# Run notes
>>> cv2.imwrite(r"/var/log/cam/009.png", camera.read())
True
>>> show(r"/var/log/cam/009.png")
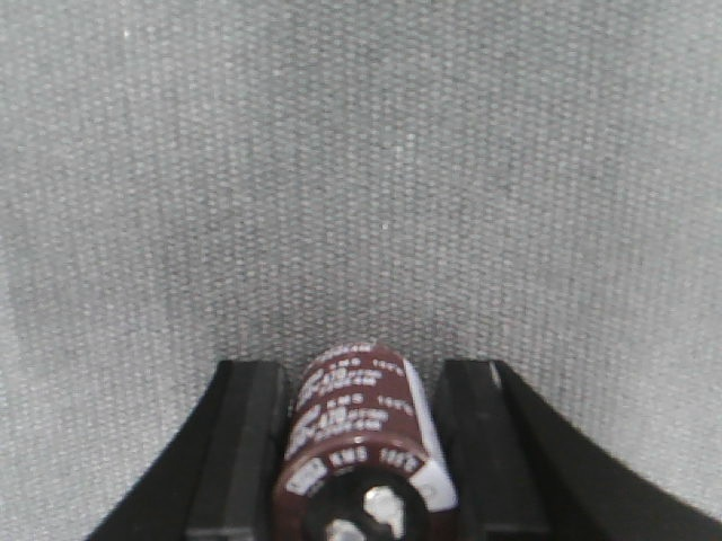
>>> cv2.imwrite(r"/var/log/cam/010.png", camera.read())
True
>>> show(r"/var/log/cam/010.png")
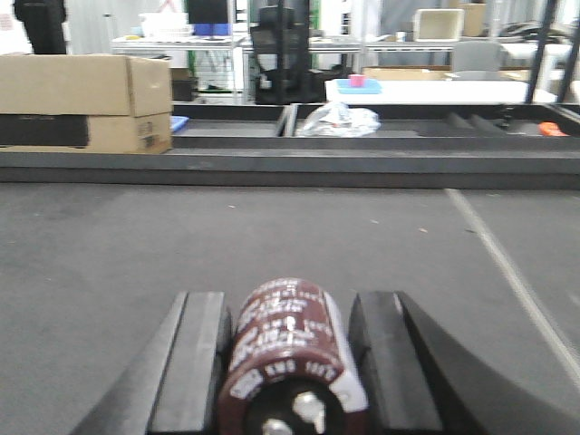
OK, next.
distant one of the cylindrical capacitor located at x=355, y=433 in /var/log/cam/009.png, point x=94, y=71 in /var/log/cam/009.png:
Point x=94, y=71 in /var/log/cam/009.png
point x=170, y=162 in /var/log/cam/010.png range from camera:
99.9 cm
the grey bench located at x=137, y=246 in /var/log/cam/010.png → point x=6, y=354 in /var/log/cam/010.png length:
27.2 cm
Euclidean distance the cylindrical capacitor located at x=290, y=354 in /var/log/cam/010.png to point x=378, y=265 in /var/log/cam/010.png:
66.8 cm
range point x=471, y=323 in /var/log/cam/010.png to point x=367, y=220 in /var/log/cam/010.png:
30.7 cm
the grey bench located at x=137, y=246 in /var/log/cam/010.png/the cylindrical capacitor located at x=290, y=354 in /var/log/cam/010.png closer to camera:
The cylindrical capacitor
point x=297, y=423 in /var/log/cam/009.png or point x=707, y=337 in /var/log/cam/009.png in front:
Point x=297, y=423 in /var/log/cam/009.png
